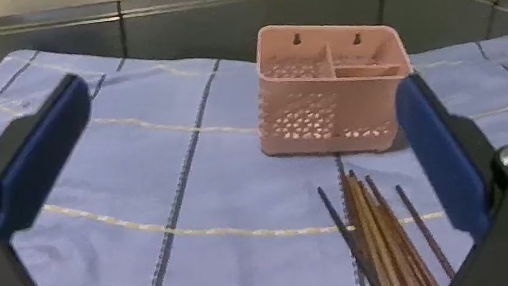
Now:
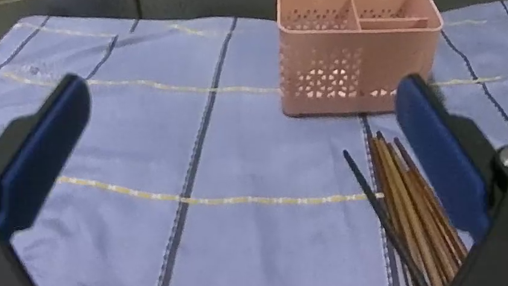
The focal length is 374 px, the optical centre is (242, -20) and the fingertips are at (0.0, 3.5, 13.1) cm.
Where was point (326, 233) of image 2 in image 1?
[300, 262]
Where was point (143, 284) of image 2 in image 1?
out of view
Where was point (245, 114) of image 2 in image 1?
[226, 152]
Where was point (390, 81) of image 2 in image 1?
[363, 123]
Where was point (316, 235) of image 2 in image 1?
[291, 263]
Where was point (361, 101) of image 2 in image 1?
[335, 141]
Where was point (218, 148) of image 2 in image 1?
[201, 183]
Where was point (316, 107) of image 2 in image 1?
[293, 147]
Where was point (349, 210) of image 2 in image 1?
[322, 241]
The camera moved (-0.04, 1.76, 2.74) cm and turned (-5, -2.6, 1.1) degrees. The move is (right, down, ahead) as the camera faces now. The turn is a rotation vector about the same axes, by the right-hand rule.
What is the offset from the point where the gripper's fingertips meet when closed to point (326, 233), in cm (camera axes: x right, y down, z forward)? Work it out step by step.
Same point in image 1: (300, 262)
Lens distortion: too large to triangulate
Depth ≈ 23.2 cm
Right of the camera ≈ 6.4 cm
Down from the camera ≈ 19.4 cm
From the fingertips = (right, down, depth) - fingertips = (6.4, 19.4, 23.2) - (0.0, 3.5, 13.1) = (6.4, 15.9, 10.1) cm
Between the fingers? no
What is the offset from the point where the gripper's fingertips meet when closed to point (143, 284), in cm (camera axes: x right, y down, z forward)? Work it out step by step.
Same point in image 1: out of view, so can't triangulate
Depth ≈ 19.1 cm
Right of the camera ≈ -6.9 cm
Down from the camera ≈ 21.5 cm
From the fingertips = (right, down, depth) - fingertips = (-6.9, 21.5, 19.1) - (0.0, 3.5, 13.1) = (-6.9, 18.0, 6.0) cm
Between the fingers? no
